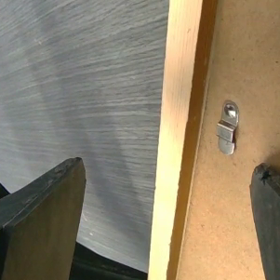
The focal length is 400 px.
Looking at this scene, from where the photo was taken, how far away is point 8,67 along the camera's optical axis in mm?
342

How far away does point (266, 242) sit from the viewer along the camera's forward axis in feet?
0.41

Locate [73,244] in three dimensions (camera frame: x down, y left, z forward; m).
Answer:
(0.035, 0.022, 0.139)

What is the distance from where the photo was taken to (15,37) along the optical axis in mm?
305

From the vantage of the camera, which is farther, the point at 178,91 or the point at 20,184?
the point at 20,184

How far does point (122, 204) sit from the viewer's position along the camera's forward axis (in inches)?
10.80

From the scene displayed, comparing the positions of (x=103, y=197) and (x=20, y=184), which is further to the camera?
(x=20, y=184)

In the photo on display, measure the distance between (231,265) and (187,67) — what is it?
0.10 meters

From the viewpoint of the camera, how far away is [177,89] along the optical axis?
0.530 feet

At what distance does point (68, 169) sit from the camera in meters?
0.14

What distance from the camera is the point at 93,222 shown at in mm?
329

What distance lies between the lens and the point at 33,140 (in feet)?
1.19

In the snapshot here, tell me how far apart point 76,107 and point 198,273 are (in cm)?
13.1

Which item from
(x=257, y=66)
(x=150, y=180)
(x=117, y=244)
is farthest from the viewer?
(x=117, y=244)

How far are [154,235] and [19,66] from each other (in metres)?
0.18

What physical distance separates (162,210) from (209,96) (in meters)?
0.08

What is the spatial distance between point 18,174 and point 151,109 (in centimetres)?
28.4

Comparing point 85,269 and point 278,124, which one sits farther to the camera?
point 85,269

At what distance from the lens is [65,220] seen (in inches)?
5.09

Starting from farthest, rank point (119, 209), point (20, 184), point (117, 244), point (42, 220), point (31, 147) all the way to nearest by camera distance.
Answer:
point (20, 184)
point (31, 147)
point (117, 244)
point (119, 209)
point (42, 220)

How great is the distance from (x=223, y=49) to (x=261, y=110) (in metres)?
0.03

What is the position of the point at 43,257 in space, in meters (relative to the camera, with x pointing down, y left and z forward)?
(0.030, 0.025, 0.108)

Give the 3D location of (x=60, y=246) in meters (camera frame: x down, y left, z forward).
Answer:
(0.032, 0.023, 0.124)
